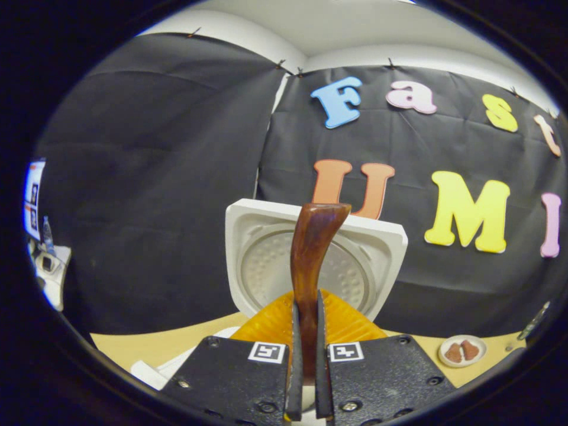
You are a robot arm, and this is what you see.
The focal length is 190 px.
- Report the point-to-point distance between the wooden spoon at column 310, row 260 and pixel column 245, row 195. (in inches)
- About 27.7 in
- i need the depth for the wooden spoon at column 310, row 260
(in inches)
- About 4.1 in
- What's the front-to-back distance from pixel column 368, row 291 to pixel column 245, row 195, relative to the camera in inches?
- About 23.7 in
- How far is pixel column 213, row 287 from me, looking through this camera in inches?
- About 27.9 in
- Report the depth value at pixel column 181, row 220. (in inches)
- About 24.4 in
- What's the straight distance from pixel column 181, row 220 over to pixel column 295, row 334 in inches?
- About 26.0 in
- I'd like the distance from the camera to pixel column 183, row 228. (in inches)
- About 24.6 in
